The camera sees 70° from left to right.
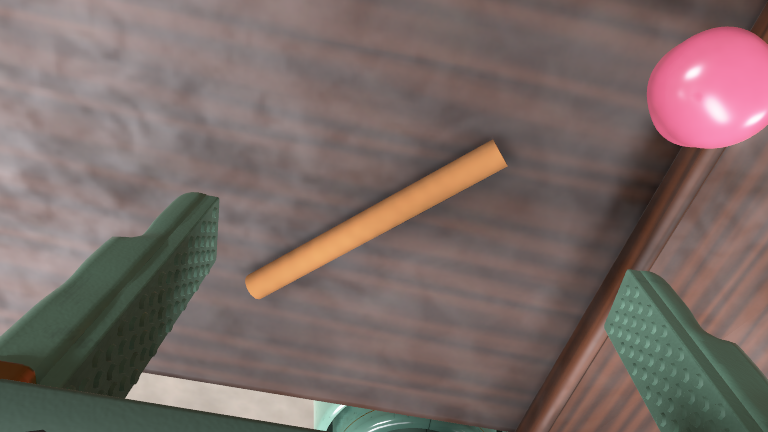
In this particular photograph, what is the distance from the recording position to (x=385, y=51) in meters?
0.340

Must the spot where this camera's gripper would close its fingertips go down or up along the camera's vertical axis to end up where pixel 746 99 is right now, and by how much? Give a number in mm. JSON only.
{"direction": "up", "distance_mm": 55}

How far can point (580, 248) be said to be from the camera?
1.281 ft

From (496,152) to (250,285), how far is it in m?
0.195

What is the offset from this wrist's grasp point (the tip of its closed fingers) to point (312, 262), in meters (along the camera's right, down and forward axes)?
(-0.059, 0.019, 0.229)

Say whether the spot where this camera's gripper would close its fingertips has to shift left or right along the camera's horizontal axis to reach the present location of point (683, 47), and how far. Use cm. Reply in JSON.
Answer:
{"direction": "right", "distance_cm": 10.3}

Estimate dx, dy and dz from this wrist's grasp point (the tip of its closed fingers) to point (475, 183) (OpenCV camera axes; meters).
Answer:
(0.050, -0.034, 0.206)

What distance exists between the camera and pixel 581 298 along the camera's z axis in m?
0.407

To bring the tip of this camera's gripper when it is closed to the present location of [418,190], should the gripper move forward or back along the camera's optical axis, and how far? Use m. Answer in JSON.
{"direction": "forward", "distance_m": 0.207}

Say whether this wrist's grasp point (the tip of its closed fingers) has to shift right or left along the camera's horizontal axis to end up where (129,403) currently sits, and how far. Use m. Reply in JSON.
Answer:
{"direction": "left", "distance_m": 0.038}

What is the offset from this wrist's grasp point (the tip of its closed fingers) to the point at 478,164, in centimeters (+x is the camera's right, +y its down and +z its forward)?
(5.0, -4.6, 19.6)

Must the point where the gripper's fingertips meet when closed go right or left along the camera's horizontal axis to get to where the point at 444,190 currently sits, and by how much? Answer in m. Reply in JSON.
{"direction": "right", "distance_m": 0.029}

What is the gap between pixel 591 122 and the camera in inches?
13.90

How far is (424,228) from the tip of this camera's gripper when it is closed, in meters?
0.238

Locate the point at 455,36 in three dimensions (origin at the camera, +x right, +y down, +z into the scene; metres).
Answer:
(0.044, -0.109, 0.335)

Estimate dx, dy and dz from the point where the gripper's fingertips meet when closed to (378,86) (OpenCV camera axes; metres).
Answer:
(-0.013, -0.096, 0.197)

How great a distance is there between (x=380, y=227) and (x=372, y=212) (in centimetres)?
1.1

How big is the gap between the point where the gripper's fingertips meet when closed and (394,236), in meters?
0.241

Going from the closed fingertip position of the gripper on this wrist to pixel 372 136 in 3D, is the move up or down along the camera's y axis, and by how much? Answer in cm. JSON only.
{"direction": "up", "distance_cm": 6.6}
